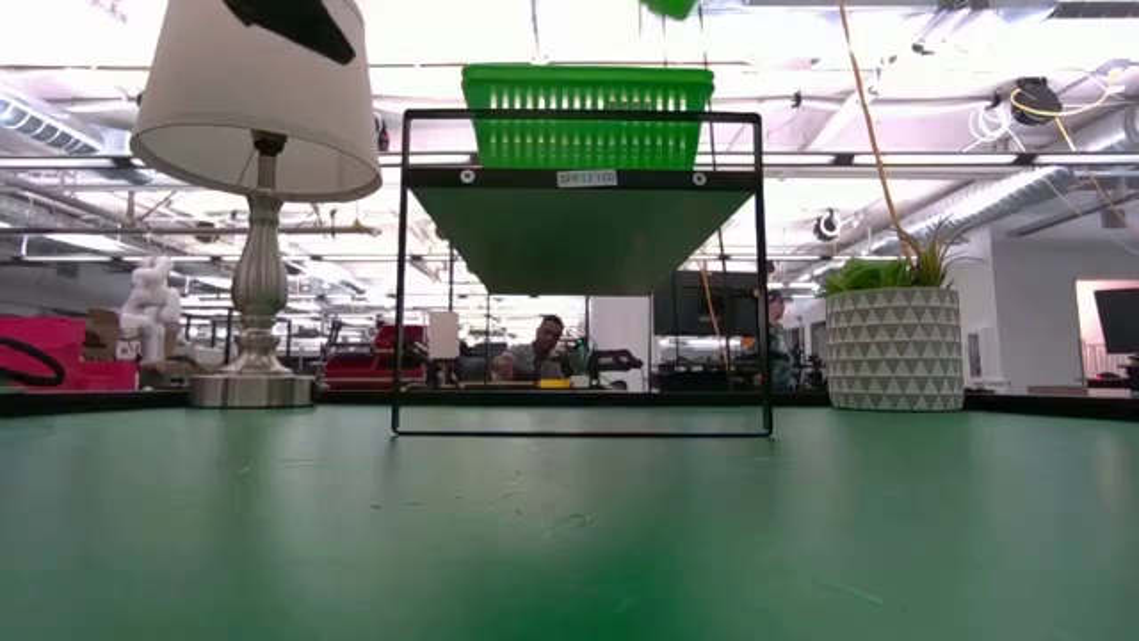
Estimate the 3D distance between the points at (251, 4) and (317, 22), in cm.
3.6
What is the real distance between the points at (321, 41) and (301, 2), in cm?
2.3
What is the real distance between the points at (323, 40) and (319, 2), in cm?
2.1
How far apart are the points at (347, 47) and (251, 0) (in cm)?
5.6
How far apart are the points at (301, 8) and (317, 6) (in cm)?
0.9
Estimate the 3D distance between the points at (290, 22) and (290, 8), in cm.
0.8
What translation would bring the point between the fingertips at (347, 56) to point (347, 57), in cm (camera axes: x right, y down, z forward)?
-0.1, 0.0, 0.3
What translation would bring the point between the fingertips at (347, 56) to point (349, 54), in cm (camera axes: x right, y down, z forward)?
0.3, 0.1, -0.5
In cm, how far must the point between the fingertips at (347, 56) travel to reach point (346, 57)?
0.7
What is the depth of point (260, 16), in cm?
37.0
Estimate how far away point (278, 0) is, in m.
0.348
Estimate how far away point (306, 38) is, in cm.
36.0
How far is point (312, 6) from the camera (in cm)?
35.5
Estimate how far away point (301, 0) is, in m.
0.352
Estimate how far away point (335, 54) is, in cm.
37.0
